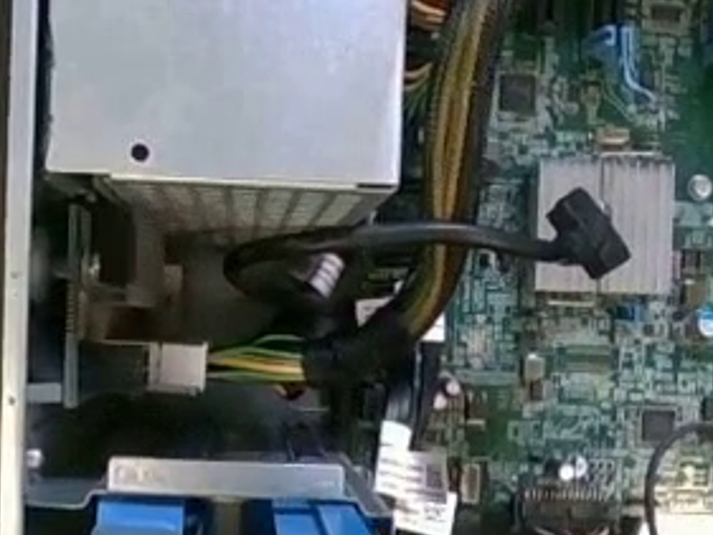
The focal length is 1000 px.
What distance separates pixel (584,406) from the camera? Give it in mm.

336 mm

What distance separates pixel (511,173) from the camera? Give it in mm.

337 mm

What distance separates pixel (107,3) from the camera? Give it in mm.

176 mm

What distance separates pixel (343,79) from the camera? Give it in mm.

180 mm

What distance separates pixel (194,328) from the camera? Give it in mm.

324 mm

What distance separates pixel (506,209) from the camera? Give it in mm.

336 mm

